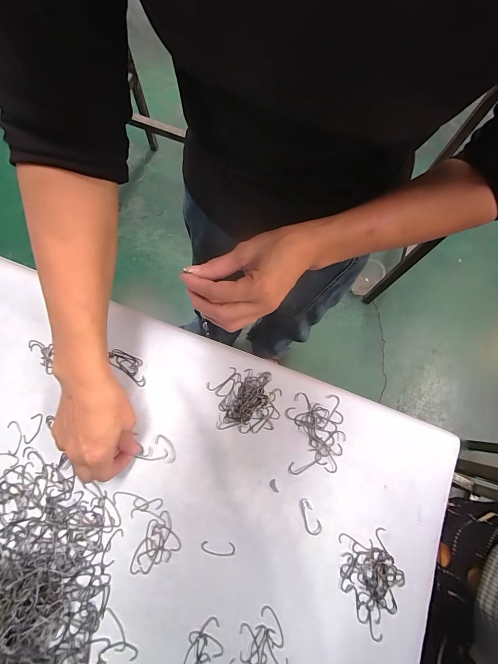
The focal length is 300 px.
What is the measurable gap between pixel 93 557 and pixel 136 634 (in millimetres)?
87

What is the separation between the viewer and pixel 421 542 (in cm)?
33.2

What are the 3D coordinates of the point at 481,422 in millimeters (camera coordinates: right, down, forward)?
(902, 350, 1150)

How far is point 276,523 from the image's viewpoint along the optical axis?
0.33 metres

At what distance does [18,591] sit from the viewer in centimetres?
28.9

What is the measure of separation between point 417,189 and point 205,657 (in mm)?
496

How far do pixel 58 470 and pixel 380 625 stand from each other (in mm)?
388

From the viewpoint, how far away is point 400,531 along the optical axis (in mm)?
331

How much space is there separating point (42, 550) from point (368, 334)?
116.0 centimetres

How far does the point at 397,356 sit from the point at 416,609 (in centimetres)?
99.4

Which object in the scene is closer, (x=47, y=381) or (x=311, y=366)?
(x=47, y=381)

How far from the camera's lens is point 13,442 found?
0.35m

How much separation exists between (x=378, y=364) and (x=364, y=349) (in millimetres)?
78

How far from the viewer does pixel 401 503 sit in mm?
343

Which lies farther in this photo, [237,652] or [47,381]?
[47,381]

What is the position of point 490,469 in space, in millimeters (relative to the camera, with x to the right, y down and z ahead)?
(509, 291, 626)

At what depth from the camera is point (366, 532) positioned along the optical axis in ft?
1.10

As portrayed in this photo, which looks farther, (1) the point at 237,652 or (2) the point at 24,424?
(2) the point at 24,424

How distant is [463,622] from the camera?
1.340 ft

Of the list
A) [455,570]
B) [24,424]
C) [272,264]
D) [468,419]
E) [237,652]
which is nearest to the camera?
[272,264]

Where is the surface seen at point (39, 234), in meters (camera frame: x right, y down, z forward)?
(-0.176, -0.082, 0.249)

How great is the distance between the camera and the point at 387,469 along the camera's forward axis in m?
0.35

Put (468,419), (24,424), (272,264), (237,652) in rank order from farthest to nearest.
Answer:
(468,419) > (24,424) > (237,652) > (272,264)
